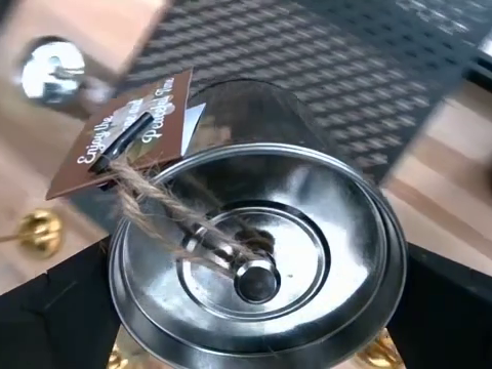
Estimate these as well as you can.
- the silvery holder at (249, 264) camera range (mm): 79
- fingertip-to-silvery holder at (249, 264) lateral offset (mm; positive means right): -4
